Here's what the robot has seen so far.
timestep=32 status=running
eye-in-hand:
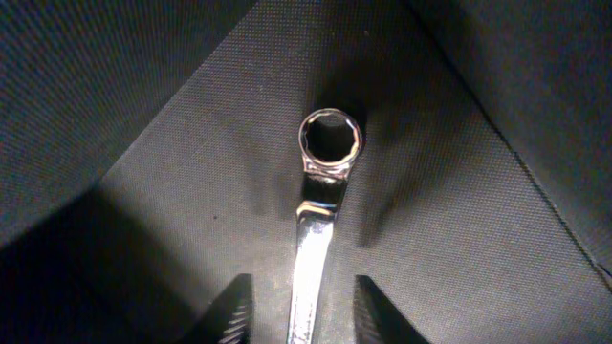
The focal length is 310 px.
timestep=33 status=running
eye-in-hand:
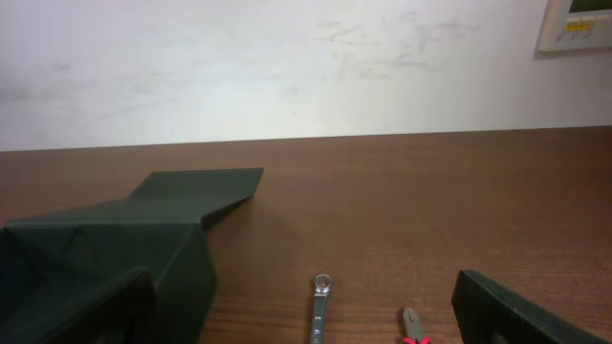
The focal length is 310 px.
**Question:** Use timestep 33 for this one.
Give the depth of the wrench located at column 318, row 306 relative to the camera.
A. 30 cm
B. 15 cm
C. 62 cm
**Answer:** A.

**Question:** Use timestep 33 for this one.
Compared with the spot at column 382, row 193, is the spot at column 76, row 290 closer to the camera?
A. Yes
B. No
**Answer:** A.

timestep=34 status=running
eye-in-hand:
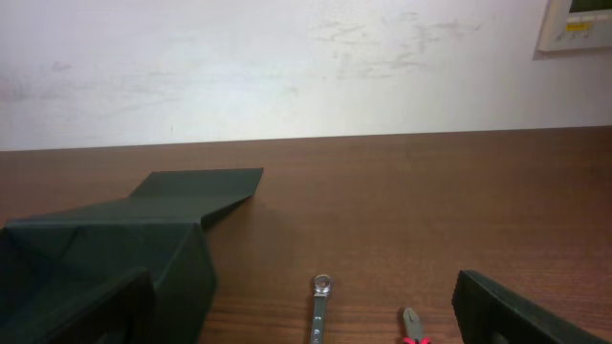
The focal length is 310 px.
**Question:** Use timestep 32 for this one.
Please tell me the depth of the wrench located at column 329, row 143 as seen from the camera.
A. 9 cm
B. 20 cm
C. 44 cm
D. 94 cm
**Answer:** A.

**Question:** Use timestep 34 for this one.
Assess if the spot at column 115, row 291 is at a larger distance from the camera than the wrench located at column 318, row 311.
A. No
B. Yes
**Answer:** A.

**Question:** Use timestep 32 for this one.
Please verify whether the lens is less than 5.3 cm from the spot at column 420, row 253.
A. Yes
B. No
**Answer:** B.

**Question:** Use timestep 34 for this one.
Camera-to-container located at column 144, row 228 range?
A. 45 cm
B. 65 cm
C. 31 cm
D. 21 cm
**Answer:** C.

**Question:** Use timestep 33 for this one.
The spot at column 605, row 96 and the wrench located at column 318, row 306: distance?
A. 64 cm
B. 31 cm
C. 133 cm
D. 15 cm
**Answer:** A.

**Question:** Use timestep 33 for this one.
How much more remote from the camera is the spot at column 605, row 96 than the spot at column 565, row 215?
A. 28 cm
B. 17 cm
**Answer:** B.

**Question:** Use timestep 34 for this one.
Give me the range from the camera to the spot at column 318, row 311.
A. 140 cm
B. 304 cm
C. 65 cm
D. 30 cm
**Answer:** D.

